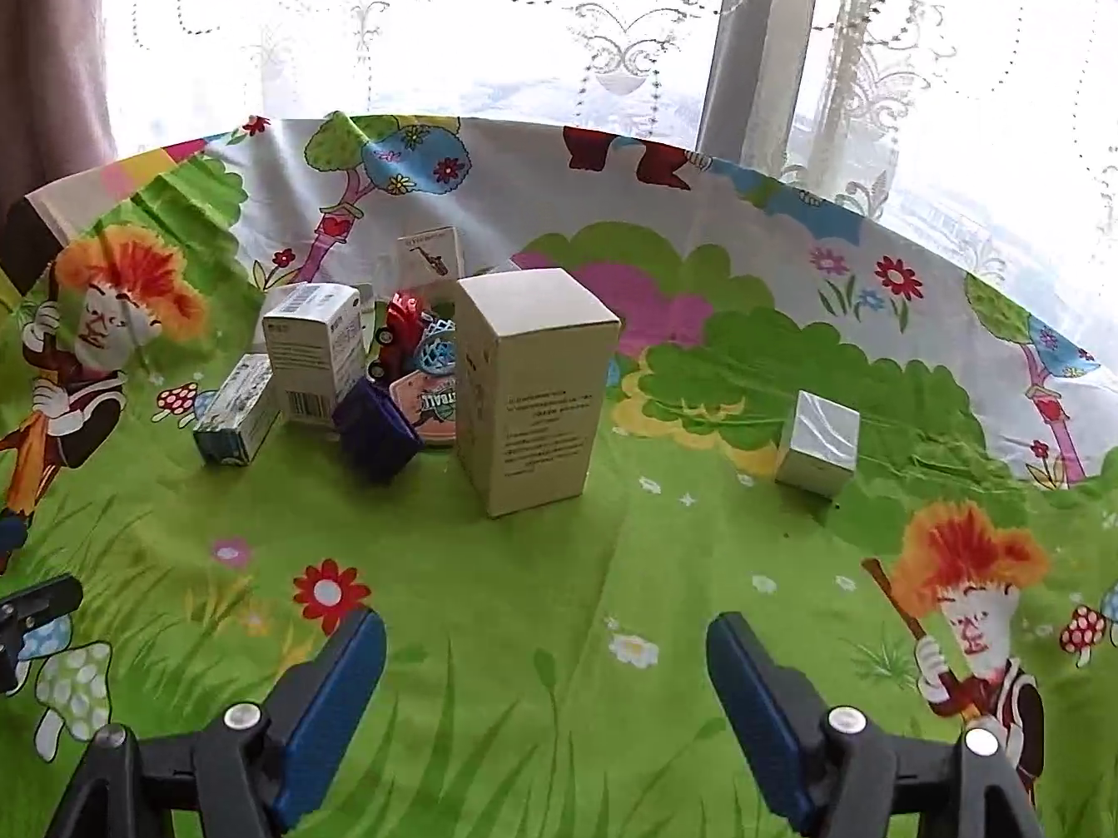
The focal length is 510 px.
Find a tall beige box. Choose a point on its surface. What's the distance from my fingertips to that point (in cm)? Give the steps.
Where the fingertips would meet: at (551, 617), depth ≈ 12.9 cm
Tall beige box: at (537, 339), depth ≈ 17.5 cm
Forward = object depth - fingertip depth = 17.5 - 12.9 = 4.6 cm
Right of the fingertips ≈ -0.4 cm
Down from the fingertips ≈ -8.4 cm
Straight-line distance = √(forward² + right² + down²) = √(4.6² + (-0.4)² + (-8.4)²) = 9.6 cm
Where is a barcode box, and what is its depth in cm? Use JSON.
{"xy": [310, 328], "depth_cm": 22.3}
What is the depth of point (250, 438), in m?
0.242
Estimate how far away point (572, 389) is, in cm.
19.8
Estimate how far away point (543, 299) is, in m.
0.190
